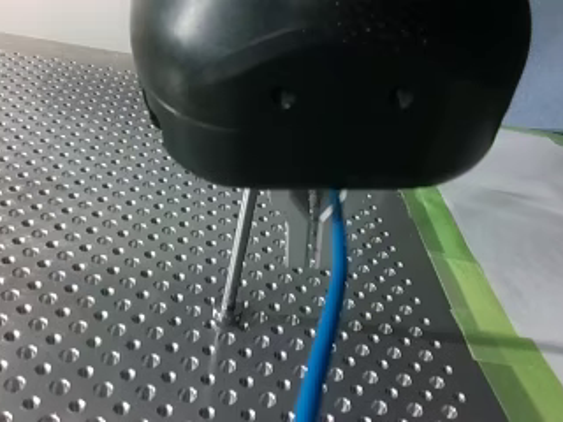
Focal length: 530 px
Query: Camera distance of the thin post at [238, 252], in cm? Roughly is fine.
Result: 29
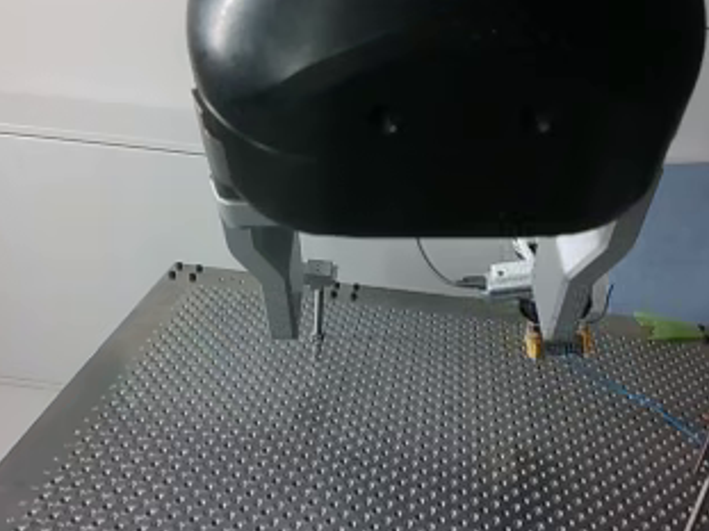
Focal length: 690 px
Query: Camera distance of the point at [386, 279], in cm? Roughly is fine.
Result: 151
